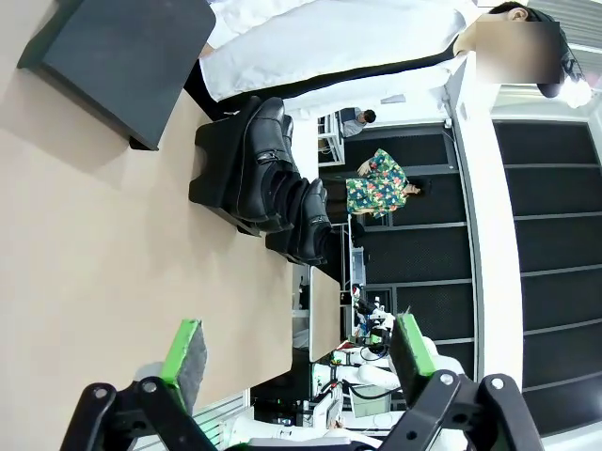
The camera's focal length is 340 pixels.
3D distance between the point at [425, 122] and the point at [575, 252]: 3.08m
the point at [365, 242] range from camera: 5.01m
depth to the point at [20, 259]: 0.26m
